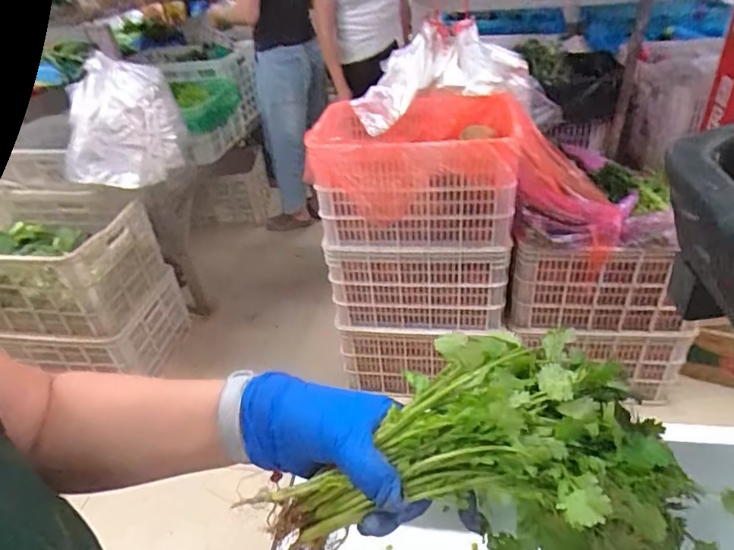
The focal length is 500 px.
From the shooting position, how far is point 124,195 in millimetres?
1676

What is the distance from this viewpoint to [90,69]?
1.441 metres

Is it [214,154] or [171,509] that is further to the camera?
[214,154]

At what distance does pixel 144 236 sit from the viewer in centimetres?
173.7

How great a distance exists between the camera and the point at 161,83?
5.184 ft

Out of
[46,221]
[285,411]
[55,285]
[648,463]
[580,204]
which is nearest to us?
[648,463]

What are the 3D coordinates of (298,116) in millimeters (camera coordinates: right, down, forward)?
(-286, -662, 2071)

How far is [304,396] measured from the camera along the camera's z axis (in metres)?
0.333

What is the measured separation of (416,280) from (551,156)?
1.563 feet

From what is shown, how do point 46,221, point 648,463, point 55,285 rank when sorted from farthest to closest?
point 46,221
point 55,285
point 648,463

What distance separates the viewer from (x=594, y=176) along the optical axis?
1351 millimetres

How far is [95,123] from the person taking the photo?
148.0cm

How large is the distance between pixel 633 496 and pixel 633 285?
116.4 cm

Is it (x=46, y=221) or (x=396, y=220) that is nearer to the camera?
(x=396, y=220)

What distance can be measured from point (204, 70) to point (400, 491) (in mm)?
2223

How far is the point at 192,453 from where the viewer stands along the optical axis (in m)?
0.356

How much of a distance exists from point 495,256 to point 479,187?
8.43 inches

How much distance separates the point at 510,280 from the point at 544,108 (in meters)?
0.475

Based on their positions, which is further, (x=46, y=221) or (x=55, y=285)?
(x=46, y=221)

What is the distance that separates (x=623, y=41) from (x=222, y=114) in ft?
4.844

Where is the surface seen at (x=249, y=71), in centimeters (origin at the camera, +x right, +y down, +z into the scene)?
(-53.3, -92.1, 224.9)

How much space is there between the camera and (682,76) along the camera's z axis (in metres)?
1.671

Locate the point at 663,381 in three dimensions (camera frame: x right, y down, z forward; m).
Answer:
(0.897, 0.322, 1.502)
